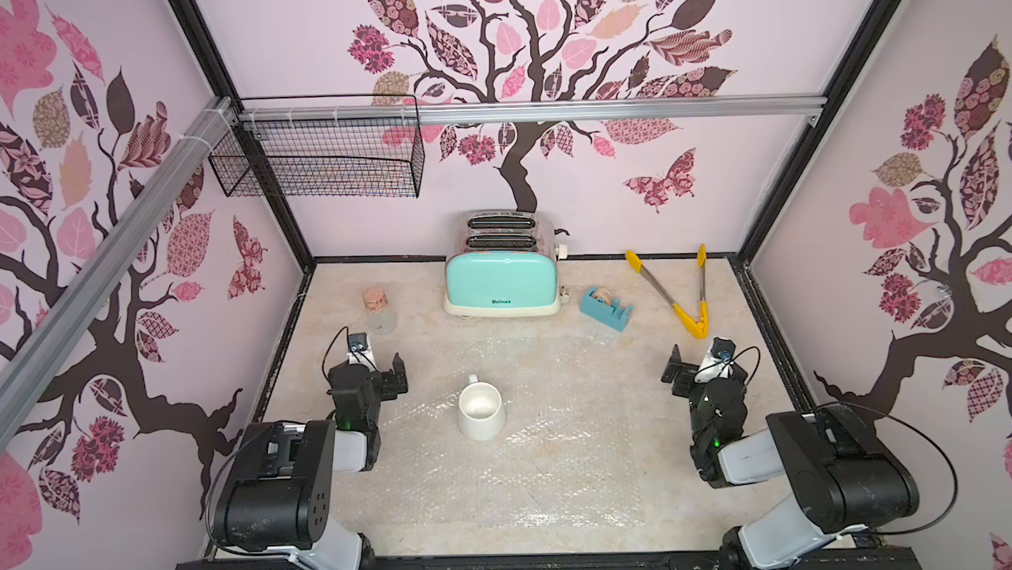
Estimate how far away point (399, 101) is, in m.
0.939
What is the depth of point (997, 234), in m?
0.637
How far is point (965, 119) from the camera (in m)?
0.682
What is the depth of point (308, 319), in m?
1.110
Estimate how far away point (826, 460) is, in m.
0.485
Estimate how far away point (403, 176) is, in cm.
85.0
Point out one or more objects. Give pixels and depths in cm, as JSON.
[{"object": "teal tape dispenser", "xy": [600, 305], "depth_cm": 107.2}, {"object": "white ceramic mug", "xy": [481, 416], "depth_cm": 85.7}, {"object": "black wire basket", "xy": [306, 138], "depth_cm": 93.8}, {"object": "mint green toaster", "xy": [504, 262], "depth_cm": 98.3}, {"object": "yellow metal kitchen tongs", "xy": [700, 327], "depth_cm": 106.0}, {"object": "small pink lidded jar", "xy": [382, 322], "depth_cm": 107.7}]
